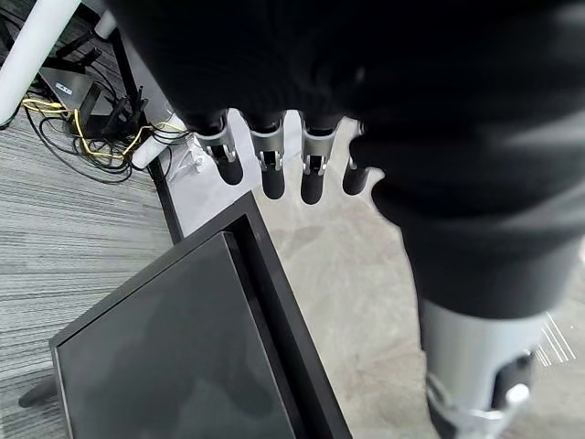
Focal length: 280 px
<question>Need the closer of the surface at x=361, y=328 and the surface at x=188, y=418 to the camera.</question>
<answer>the surface at x=361, y=328</answer>
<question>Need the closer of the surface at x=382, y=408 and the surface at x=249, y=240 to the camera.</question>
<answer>the surface at x=382, y=408</answer>
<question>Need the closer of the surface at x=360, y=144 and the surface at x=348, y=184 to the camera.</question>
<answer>the surface at x=360, y=144</answer>
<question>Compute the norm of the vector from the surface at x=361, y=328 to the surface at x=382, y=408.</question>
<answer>2.4 inches</answer>
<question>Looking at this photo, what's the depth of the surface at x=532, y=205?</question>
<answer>1.9 inches</answer>
